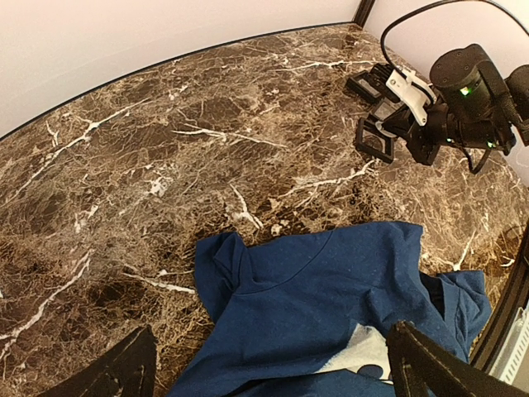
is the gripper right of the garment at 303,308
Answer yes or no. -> No
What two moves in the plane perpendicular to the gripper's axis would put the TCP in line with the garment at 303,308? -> Right: 42 mm / down: 125 mm
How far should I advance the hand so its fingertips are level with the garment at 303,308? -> About 140 mm
